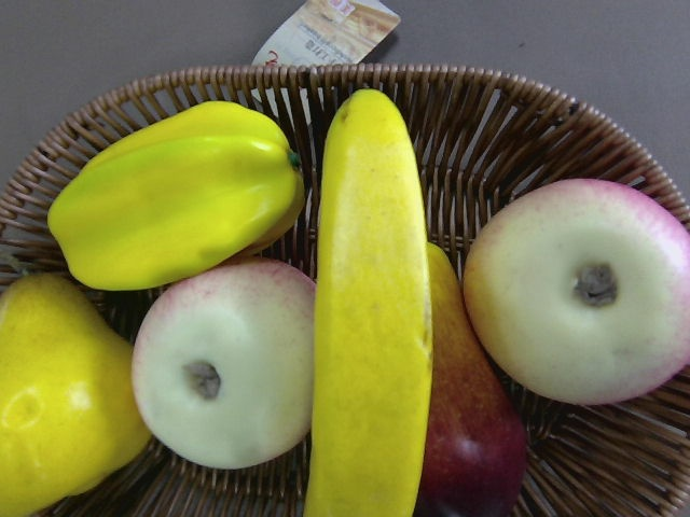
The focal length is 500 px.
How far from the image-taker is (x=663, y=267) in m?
0.151

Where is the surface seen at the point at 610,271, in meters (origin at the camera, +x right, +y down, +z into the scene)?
(0.082, 0.005, 0.154)

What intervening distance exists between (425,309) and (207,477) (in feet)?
0.519

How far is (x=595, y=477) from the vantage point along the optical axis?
0.215m

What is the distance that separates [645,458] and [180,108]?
0.242 m

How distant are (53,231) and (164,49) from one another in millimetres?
110

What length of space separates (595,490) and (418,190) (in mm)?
154

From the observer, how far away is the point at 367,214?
16.1cm

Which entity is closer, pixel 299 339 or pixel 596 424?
pixel 299 339

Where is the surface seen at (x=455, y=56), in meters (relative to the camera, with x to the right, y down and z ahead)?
(0.052, -0.095, 0.237)

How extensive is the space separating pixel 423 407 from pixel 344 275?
4.7 cm

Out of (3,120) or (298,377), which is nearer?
(298,377)

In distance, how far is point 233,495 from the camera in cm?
24.1

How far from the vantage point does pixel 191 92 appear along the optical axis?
0.679 ft

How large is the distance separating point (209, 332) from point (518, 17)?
0.199 meters

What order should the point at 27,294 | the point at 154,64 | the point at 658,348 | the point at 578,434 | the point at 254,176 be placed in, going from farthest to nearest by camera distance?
the point at 154,64, the point at 578,434, the point at 27,294, the point at 254,176, the point at 658,348

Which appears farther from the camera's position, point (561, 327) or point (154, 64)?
point (154, 64)

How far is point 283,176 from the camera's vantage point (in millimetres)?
187

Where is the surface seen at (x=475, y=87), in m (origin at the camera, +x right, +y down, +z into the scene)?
(0.051, -0.067, 0.197)

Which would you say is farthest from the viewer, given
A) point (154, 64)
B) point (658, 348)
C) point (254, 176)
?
point (154, 64)

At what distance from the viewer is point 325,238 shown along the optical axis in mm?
162

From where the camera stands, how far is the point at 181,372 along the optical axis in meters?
0.173

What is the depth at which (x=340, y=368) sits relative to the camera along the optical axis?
15.1 cm
